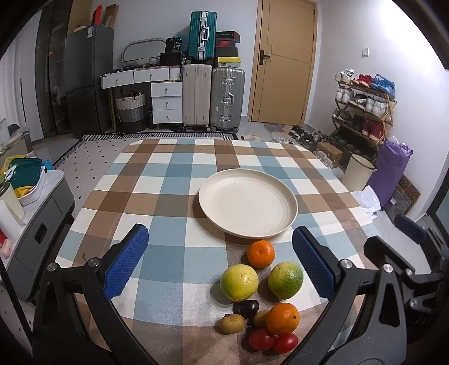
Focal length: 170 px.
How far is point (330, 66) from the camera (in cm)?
170.7
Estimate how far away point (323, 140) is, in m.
1.783
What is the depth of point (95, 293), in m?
0.043
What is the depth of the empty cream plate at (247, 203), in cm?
33.5
